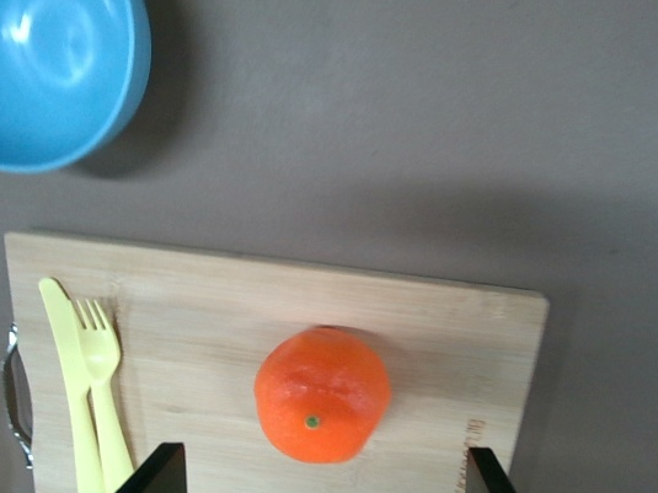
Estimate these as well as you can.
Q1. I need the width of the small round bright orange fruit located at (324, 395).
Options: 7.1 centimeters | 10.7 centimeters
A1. 7.1 centimeters

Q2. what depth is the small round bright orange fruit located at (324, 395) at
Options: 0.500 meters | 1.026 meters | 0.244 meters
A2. 0.244 meters

